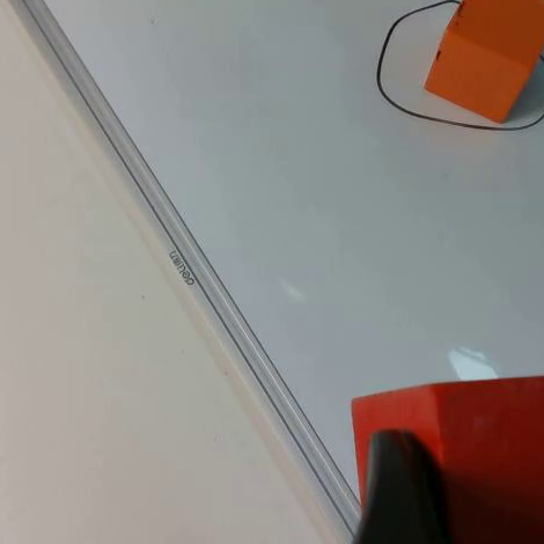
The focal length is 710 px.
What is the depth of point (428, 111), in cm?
42.3
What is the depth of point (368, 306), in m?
0.377
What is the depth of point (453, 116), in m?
0.423
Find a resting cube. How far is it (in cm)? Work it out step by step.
Location: (498, 31)
Edges: (448, 27), (533, 67)
Apparent size = √((533 − 448)² + (67 − 27)²) = 94 px
Physical size ≈ 4.9 cm
Distance = focal length × physical size / apparent size = 710 × 4.9 / 94 = 37.0 cm
